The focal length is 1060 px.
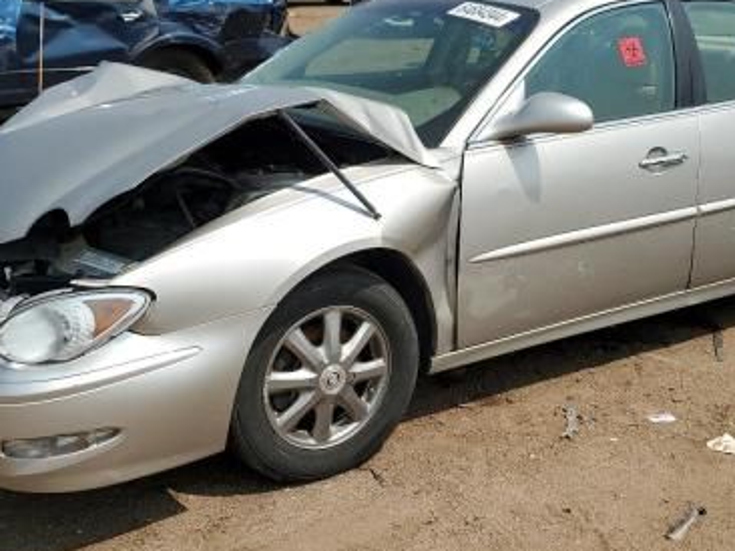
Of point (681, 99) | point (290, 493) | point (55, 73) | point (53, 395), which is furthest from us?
point (55, 73)

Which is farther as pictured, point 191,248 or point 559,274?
point 559,274

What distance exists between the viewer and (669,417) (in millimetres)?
3995

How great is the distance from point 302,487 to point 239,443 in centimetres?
30

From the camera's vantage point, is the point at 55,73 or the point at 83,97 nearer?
the point at 83,97

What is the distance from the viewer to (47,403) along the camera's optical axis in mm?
2899

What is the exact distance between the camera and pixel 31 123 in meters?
4.03

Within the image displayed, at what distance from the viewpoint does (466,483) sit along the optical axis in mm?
3520

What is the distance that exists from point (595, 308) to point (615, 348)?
0.60 meters

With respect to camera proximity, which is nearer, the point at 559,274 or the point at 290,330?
the point at 290,330

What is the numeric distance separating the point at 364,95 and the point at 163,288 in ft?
4.68

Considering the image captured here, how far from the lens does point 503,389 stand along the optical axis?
167 inches

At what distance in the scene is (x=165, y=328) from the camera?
3.04 meters

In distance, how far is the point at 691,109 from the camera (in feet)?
13.8

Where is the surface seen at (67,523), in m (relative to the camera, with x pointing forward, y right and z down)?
(3.32, -0.92, 0.76)

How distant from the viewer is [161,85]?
4.28m

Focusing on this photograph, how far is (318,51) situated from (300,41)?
0.76ft

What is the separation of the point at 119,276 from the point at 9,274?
1.40ft

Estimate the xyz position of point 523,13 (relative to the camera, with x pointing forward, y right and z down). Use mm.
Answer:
(4055, 602, -1013)

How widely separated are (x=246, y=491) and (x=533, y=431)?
1085 millimetres

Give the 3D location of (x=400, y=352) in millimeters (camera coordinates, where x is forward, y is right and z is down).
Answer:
(3539, 111, 257)

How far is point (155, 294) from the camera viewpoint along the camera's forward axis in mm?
3020

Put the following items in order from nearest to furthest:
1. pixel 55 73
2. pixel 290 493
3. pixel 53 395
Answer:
pixel 53 395
pixel 290 493
pixel 55 73
